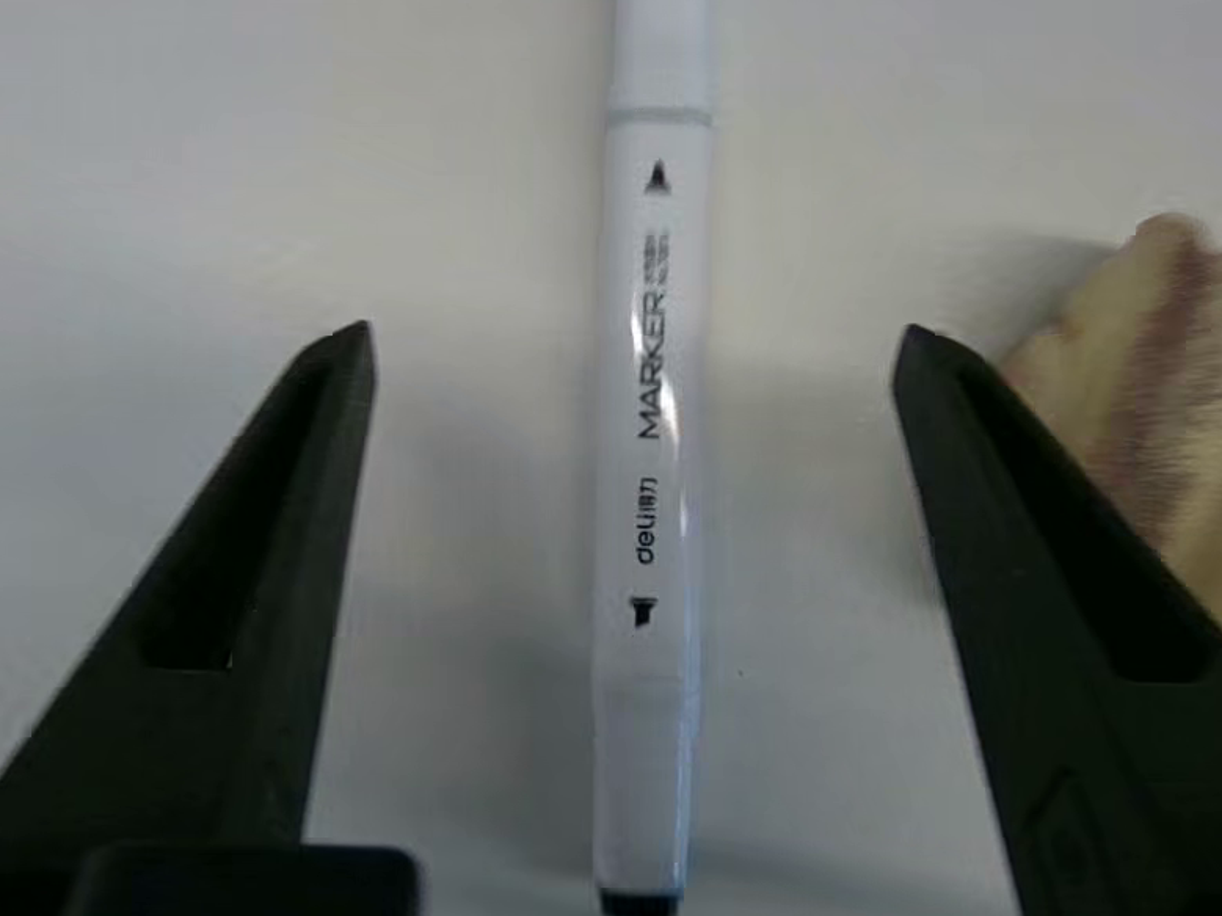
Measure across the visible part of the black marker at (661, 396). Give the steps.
Real span: about 1.6 cm
Edges: (598, 395), (702, 397)
Apparent span = sqrt((702 - 598)^2 + (397 - 395)^2) = 104 px
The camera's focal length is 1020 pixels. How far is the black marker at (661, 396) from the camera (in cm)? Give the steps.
Distance = focal length * real span / apparent span = 1020 * 1.6 / 104 = 15.7 cm
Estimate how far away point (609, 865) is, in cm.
14.2
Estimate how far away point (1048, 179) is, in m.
0.160
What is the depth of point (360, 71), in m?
0.172
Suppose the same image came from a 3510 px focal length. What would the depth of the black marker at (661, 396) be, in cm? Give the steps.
Distance = focal length * real span / apparent span = 3510 * 1.6 / 104 = 54.0 cm
